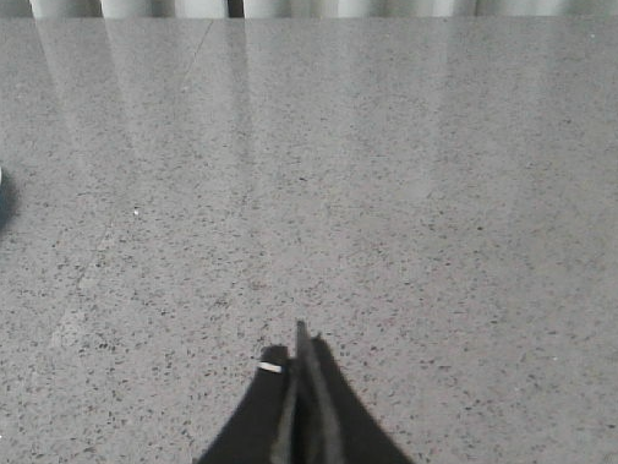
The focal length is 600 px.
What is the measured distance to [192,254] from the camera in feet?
1.177

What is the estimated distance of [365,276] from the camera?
1.125 ft

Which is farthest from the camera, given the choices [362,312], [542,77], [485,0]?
[485,0]

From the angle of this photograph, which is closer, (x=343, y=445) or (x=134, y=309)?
(x=343, y=445)

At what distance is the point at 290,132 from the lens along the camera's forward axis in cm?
48.2

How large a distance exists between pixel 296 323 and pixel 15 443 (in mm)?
139

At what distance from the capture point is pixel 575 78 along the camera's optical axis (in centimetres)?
55.9

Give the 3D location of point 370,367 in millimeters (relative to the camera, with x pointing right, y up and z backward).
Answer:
(29, -65, -290)

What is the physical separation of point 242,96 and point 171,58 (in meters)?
0.124

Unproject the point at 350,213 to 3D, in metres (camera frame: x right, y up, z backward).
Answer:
(0.027, 0.012, -0.391)

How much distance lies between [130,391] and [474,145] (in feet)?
1.019

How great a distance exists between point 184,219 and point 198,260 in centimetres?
4.4

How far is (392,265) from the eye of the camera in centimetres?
35.1

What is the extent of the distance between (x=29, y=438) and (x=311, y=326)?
13.9 cm

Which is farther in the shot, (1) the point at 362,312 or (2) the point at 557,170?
(2) the point at 557,170

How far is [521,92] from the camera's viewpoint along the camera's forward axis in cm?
53.6

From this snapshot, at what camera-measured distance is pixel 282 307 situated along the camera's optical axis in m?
0.323

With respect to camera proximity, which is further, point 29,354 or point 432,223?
point 432,223

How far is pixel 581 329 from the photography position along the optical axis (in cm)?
31.0

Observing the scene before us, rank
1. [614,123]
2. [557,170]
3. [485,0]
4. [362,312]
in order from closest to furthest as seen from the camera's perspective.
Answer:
1. [362,312]
2. [557,170]
3. [614,123]
4. [485,0]

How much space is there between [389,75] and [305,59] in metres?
0.091

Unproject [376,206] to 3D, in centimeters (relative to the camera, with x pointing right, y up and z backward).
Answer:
(4.4, 1.7, -39.9)

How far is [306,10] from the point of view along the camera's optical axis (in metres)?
0.730
